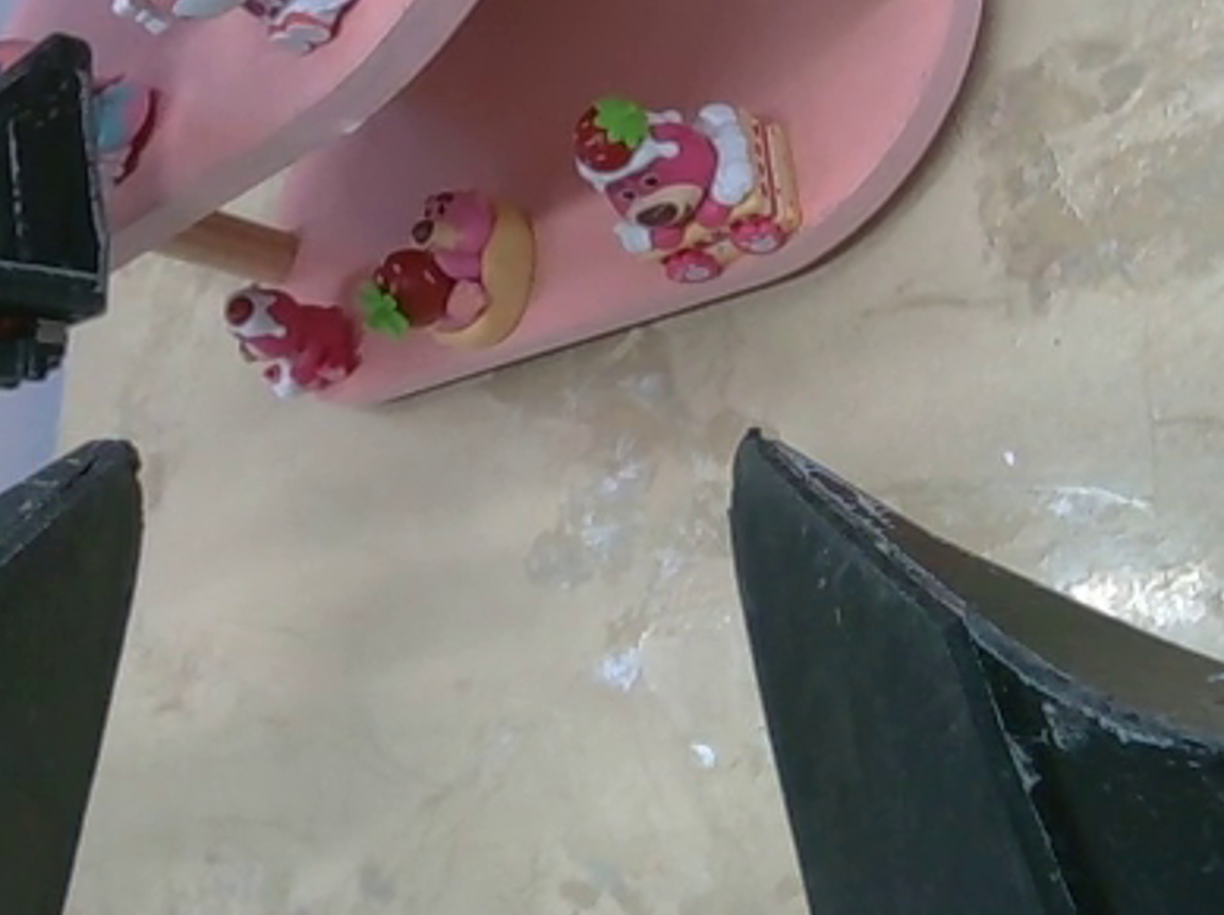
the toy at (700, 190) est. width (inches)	2.4
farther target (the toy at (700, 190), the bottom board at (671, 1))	bottom board
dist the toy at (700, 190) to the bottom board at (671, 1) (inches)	4.6
